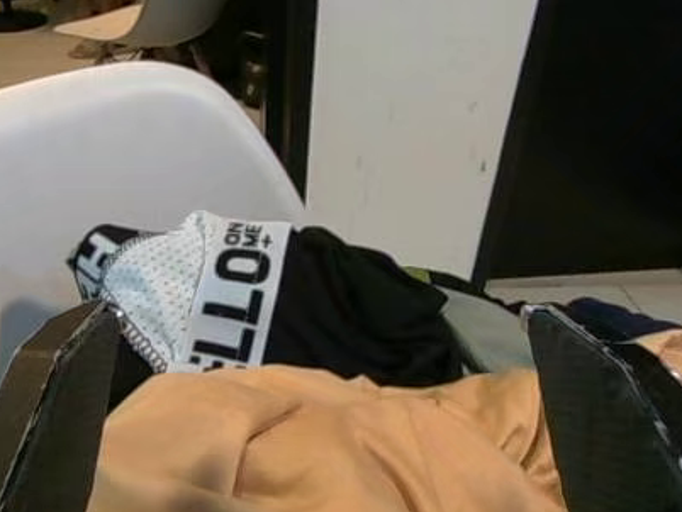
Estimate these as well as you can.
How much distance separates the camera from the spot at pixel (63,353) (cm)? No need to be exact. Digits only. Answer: 8
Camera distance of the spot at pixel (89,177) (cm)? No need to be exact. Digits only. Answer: 39
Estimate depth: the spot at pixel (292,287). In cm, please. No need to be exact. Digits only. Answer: 30
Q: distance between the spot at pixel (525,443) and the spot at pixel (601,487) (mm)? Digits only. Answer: 168
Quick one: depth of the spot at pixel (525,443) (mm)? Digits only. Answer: 253
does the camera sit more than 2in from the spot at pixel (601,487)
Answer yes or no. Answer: Yes.
